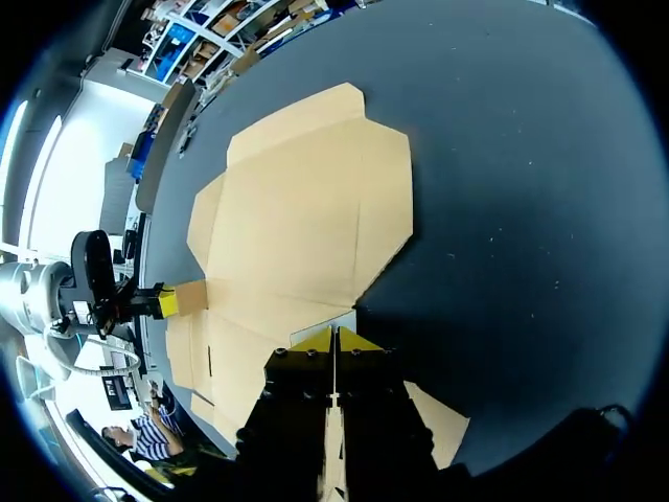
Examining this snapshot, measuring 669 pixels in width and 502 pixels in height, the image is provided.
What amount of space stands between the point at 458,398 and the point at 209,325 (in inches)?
10.07

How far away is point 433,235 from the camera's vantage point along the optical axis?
11.2cm

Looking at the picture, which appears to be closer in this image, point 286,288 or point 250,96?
point 286,288

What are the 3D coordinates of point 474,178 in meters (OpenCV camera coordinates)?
(0.077, -0.041, 0.102)

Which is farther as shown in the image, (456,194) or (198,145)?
(198,145)

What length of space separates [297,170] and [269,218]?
1.82 inches

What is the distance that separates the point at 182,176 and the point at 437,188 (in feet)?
1.594

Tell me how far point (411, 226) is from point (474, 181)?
0.152 ft

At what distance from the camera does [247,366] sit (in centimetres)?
17.7

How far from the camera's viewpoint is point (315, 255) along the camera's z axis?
0.486ft

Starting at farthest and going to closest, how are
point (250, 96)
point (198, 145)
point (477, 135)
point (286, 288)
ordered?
point (198, 145)
point (250, 96)
point (286, 288)
point (477, 135)

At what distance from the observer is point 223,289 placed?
207mm

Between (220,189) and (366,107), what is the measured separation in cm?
19.8

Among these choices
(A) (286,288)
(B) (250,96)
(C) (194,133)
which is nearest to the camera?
(A) (286,288)

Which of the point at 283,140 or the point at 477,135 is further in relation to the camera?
the point at 283,140

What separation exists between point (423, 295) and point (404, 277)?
0.049ft

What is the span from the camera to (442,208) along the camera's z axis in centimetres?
11.0

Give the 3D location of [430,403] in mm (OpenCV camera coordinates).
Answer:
(53, 87, 95)

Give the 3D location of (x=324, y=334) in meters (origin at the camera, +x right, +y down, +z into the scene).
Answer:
(-0.006, 0.039, 0.098)

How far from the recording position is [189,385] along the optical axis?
228mm

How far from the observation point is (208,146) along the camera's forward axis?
309 millimetres

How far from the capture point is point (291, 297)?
0.509 feet

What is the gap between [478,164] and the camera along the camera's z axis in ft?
0.331
